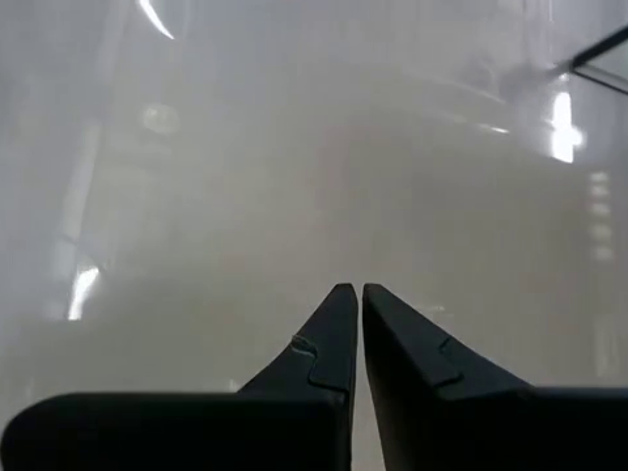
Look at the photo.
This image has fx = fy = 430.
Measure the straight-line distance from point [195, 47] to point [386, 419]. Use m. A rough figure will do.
0.20 m.
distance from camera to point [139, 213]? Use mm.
195 mm.
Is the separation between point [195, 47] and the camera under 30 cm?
Yes.
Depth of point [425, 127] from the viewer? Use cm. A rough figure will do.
26 cm.
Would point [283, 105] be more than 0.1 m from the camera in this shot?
Yes.
